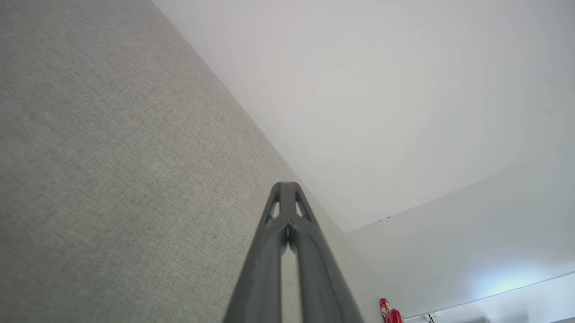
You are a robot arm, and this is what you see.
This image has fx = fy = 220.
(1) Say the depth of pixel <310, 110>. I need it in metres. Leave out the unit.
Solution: 0.605
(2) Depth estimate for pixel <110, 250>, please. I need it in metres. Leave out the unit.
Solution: 0.142
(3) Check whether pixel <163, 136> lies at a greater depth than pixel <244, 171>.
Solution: No.
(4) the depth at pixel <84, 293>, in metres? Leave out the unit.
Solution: 0.123
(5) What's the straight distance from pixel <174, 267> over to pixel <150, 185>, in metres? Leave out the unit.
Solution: 0.070
